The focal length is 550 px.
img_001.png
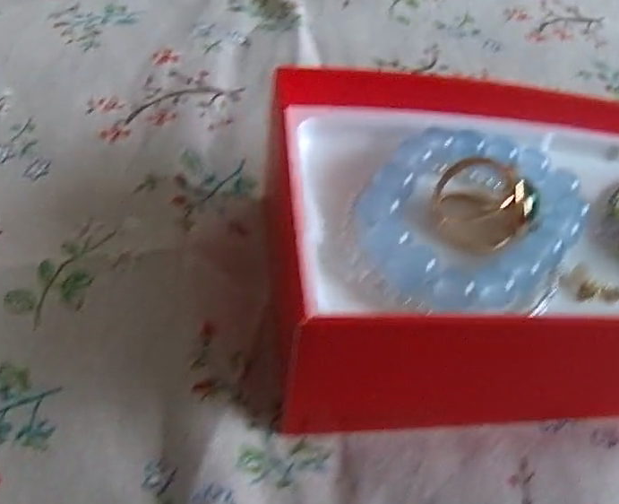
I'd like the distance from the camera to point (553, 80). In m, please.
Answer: About 0.297 m from the camera.
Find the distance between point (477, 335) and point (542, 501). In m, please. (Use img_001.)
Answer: Roughly 0.063 m in a straight line.
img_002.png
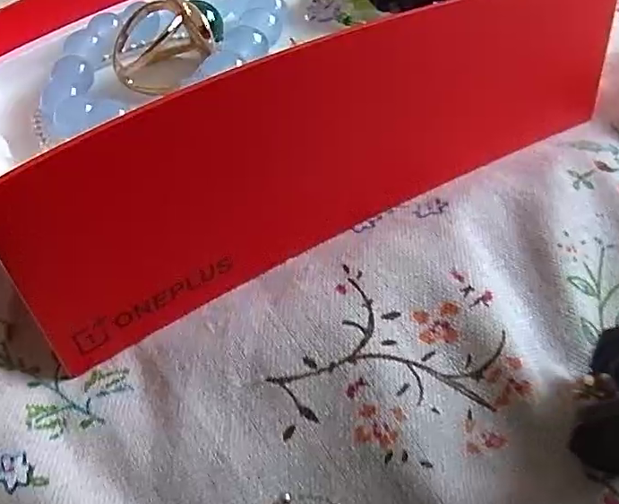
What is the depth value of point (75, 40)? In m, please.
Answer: 0.172 m, roughly.
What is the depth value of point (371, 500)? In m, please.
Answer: Estimated at 0.122 m.
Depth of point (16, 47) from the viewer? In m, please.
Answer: It's 0.180 m away.
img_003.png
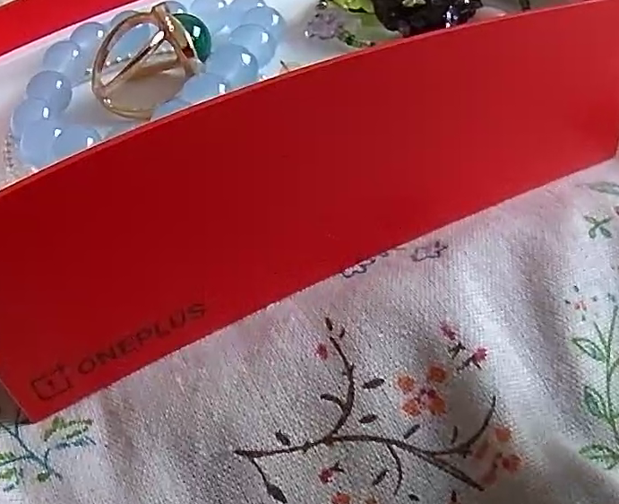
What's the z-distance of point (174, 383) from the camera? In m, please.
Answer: Estimated at 0.138 m.
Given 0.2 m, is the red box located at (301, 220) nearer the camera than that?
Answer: yes
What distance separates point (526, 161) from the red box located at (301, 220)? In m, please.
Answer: Close to 0.065 m.
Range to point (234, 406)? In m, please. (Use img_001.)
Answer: Around 0.177 m.
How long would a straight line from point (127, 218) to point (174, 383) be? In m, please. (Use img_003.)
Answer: 0.040 m
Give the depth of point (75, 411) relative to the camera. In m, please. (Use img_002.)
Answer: Roughly 0.139 m.
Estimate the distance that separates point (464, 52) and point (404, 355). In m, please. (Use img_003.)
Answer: About 0.066 m apart.
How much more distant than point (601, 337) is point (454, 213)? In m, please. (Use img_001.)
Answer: 0.031 m behind.
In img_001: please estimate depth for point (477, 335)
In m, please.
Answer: The depth is 0.148 m.
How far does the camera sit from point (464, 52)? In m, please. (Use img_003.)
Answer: About 0.132 m.
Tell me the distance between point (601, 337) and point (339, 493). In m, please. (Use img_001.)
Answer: 0.082 m
